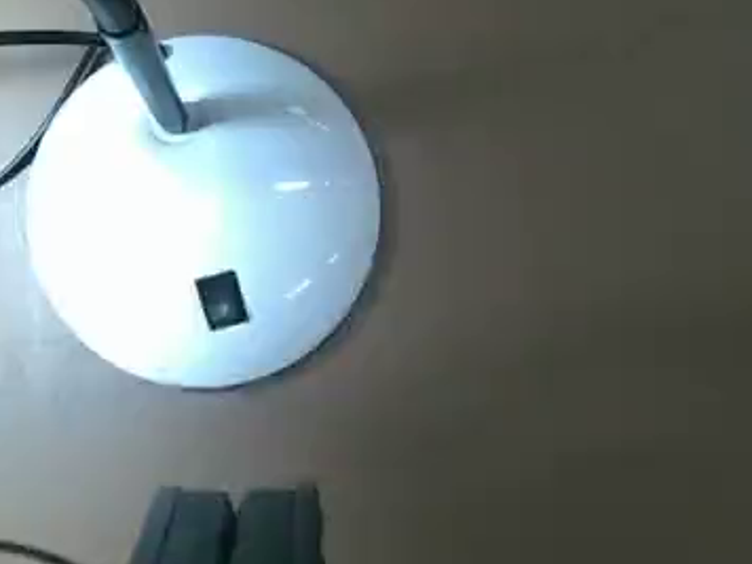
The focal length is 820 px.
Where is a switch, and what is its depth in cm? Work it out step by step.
Position in the image: (222, 301)
Endpoints: (214, 276), (229, 326)
Apparent span = sqrt((229 - 214)^2 + (326 - 276)^2) = 52 px
Real span ≈ 2.0 cm
Distance = focal length * real span / apparent span = 820 * 2.0 / 52 = 31.5 cm
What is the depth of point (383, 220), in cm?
33.0
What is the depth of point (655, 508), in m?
0.325
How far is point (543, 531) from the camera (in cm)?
32.5
